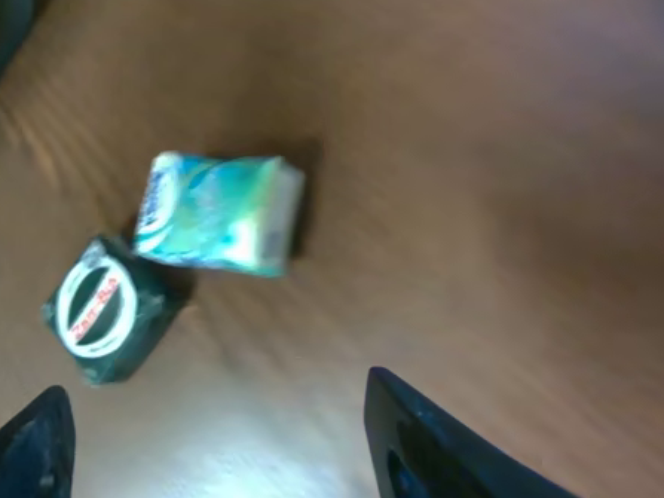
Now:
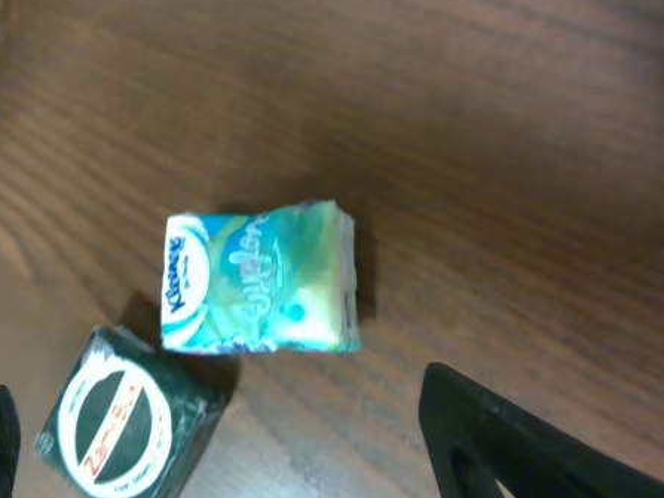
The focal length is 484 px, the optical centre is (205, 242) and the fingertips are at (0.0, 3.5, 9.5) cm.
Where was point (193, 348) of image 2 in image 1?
[158, 255]
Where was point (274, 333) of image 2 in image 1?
[215, 254]
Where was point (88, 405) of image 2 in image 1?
[81, 288]
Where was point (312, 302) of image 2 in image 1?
[243, 234]
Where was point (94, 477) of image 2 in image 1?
[77, 341]
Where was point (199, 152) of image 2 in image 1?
[200, 101]
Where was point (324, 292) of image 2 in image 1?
[252, 228]
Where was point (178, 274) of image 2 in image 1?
[156, 198]
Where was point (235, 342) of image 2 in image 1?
[189, 256]
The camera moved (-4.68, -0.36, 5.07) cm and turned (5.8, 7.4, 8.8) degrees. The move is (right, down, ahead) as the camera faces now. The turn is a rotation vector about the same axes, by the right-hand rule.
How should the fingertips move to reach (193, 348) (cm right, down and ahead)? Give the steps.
In image 1: (158, 255)
Lens distortion: small
With the camera's turn undone = (158, 255) rotated by (-5.8, -7.4, -8.8) degrees = (100, 317)
Shift in x = 100 − 193 = -93 px
Pixels from centre = 100 − 205 = -105 px
Depth = (focal length × move right − pixels from centre × move ahead) ÷ shift = (484 × (-4.68) − (-105) × 5.07) ÷ (-93) = (-2265.12 − (-532.35)) ÷ (-93) = -1732.77 ÷ (-93) = 18.6 cm
Right of the camera = (x − centre x) × depth ÷ focal length = (193 − 205) × 18.6 ÷ 484 = -0.5 cm
Down from the camera = (y − centre y) × depth ÷ focal length = (348 − 242) × 18.6 ÷ 484 = 4.1 cm
Offset = (right, down, depth) − fingertips = (-0.5, 4.1, 18.6) − (0.0, 3.5, 9.5) = (-0.5, 0.6, 9.1) cm
Would the fingertips close on that exact spot? no
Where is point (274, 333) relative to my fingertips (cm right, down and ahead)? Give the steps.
In image 1: (215, 254)
Lens distortion: small
With the camera's turn undone = (215, 254) rotated by (-5.8, -7.4, -8.8) degrees = (158, 307)
Shift in x = 158 − 274 = -116 px
Pixels from centre = 158 − 205 = -47 px
Depth = (focal length × move right − pixels from centre × move ahead) ÷ shift = (484 × (-4.68) − (-47) × 5.07) ÷ (-116) = (-2265.12 − (-238.29)) ÷ (-116) = -2026.83 ÷ (-116) = 17.5 cm
Right of the camera = (x − centre x) × depth ÷ focal length = (274 − 205) × 17.5 ÷ 484 = 2.5 cm
Down from the camera = (y − centre y) × depth ÷ focal length = (333 − 242) × 17.5 ÷ 484 = 3.3 cm
Offset = (right, down, depth) − fingertips = (2.5, 3.3, 17.5) − (0.0, 3.5, 9.5) = (2.5, -0.2, 8.0) cm
Would the fingertips close on that exact spot? no
